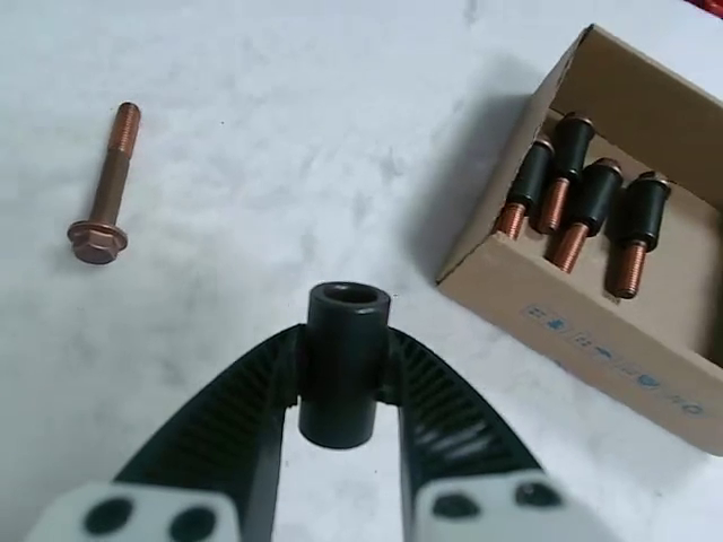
the black sleeve at (x=341, y=370) depth - 12.4 centimeters
pixel (x=612, y=477) depth value - 20.9 centimeters
estimated 3D distance, pixel (x=141, y=296) to the black sleeve at (x=341, y=370) - 11.9 centimeters
pixel (x=586, y=347) observed depth - 20.3 centimeters
pixel (x=459, y=202) compared to pixel (x=141, y=296), nearer - pixel (x=141, y=296)
pixel (x=653, y=378) camera depth - 19.6 centimeters
pixel (x=502, y=256) z-depth - 18.9 centimeters
